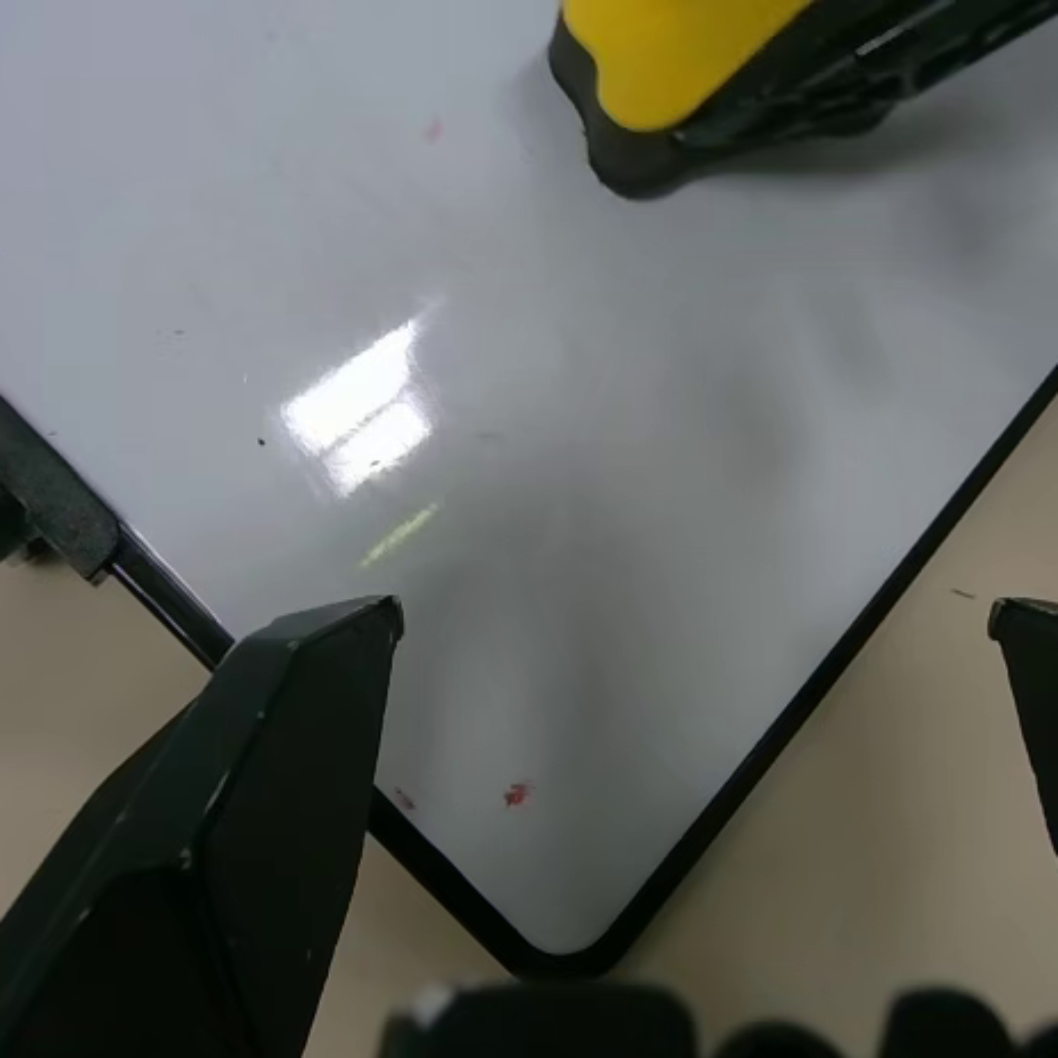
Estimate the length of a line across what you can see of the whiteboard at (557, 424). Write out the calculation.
True span ≈ 14.2 cm
Edge pixels: (557, 87), (557, 958)
Apparent span = 958 - 87 = 871 px
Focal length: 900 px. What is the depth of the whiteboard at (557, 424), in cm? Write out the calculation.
Depth = focal length · true span / apparent span = 900 · 14.2 / 871 = 14.7 cm
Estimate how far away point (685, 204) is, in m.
0.16
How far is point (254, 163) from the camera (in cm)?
13.4
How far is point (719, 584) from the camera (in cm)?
15.3
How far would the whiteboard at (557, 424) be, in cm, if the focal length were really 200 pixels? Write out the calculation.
Depth = focal length · true span / apparent span = 200 · 14.2 / 871 = 3.3 cm
